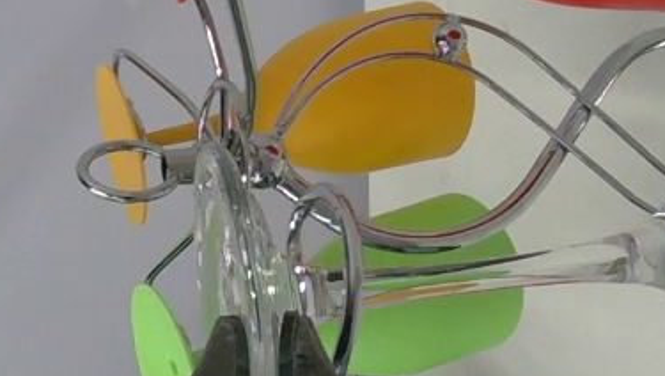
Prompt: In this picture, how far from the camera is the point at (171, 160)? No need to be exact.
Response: ~26 cm

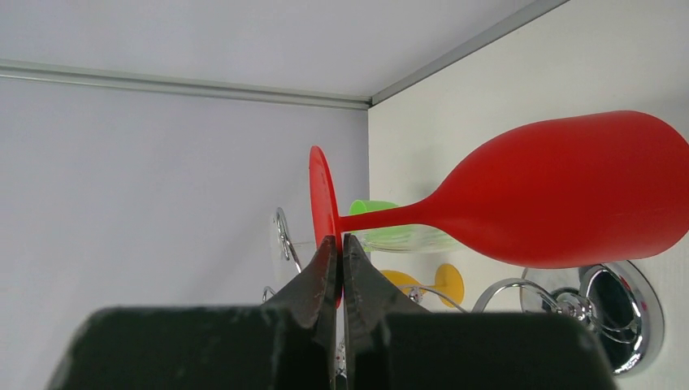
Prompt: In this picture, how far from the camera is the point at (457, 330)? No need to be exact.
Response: ~3 cm

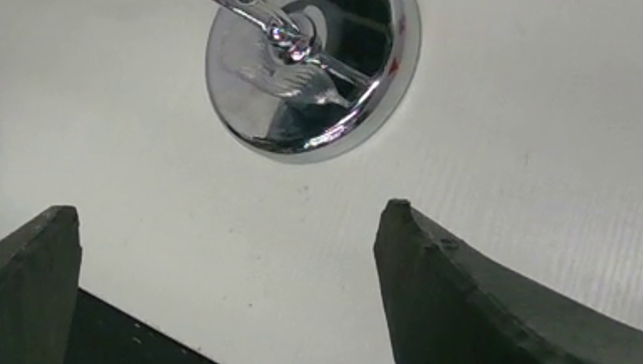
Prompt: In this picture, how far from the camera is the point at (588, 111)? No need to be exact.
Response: ~38 cm

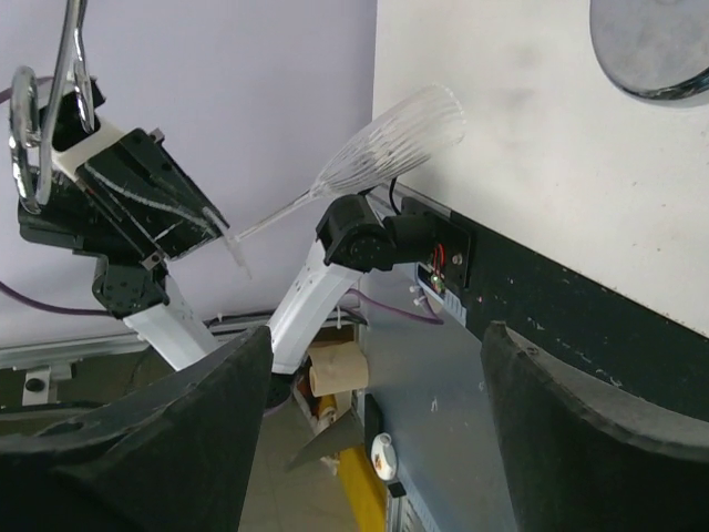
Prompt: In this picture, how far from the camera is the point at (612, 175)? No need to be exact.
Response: ~34 cm

